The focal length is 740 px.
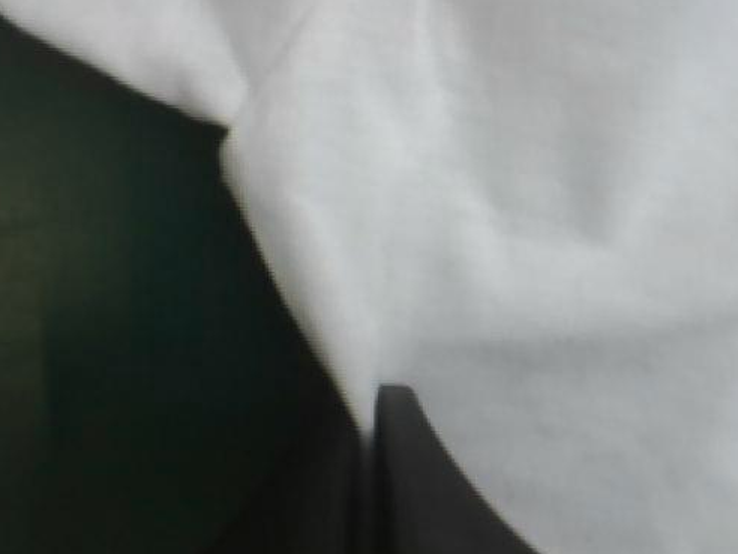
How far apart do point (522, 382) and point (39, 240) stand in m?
0.074

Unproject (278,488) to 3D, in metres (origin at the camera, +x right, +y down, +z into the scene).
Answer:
(-0.010, 0.024, 0.087)

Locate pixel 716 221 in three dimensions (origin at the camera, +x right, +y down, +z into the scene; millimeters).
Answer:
(52, -8, 112)

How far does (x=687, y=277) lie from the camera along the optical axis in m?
0.113

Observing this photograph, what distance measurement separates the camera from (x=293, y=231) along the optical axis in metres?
0.106

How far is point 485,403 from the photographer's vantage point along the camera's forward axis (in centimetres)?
11.7

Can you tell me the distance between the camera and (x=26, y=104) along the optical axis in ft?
0.330

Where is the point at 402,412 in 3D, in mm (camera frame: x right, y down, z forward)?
(5, 19, 106)

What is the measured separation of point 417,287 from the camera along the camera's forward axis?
111mm

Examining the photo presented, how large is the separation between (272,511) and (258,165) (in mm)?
47

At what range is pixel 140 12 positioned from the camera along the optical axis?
0.321 ft

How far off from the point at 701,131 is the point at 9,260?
102 mm

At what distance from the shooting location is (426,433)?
100 millimetres

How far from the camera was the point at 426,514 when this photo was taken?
8.1 centimetres

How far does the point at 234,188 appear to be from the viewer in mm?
104

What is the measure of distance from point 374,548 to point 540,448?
30mm

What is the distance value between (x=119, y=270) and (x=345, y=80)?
0.043 metres
